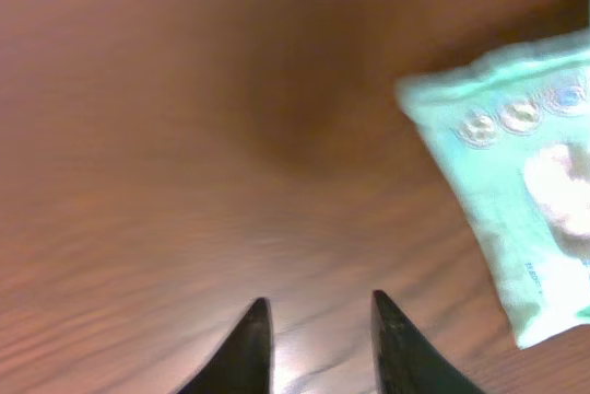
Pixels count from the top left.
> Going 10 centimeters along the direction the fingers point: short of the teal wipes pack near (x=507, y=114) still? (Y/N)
N.
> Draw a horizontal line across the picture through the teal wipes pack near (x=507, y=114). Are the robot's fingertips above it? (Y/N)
N.
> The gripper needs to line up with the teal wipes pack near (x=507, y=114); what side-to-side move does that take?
Right: 3 inches.
